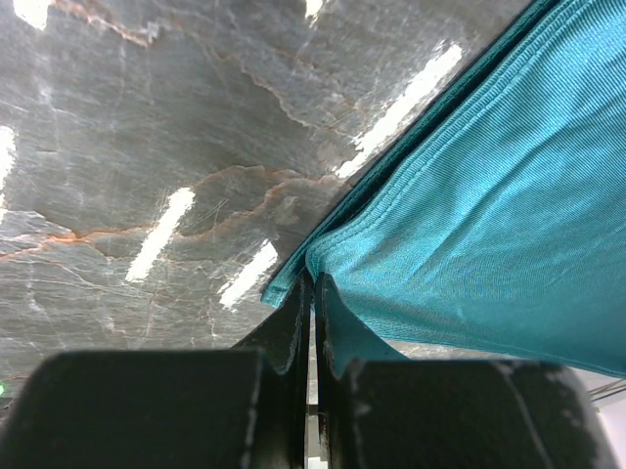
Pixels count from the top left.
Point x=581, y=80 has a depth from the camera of 11.3 cm.
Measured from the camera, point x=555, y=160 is 13.9 cm away.
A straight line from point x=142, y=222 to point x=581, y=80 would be 13.7 cm long.
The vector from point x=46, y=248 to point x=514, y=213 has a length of 16.9 cm.
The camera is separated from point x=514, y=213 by 15.9 cm.
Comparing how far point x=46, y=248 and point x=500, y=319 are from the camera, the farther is point x=500, y=319.
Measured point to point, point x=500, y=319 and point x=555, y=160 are 13.5 cm apart.
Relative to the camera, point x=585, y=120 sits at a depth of 12.6 cm.
